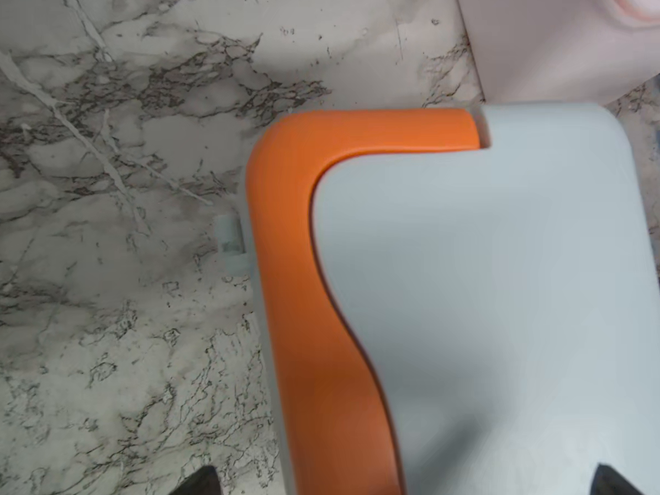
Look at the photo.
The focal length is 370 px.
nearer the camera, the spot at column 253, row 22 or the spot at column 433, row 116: spot at column 433, row 116
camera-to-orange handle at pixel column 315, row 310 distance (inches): 4.3
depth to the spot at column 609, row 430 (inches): 4.4
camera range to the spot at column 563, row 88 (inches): 9.8
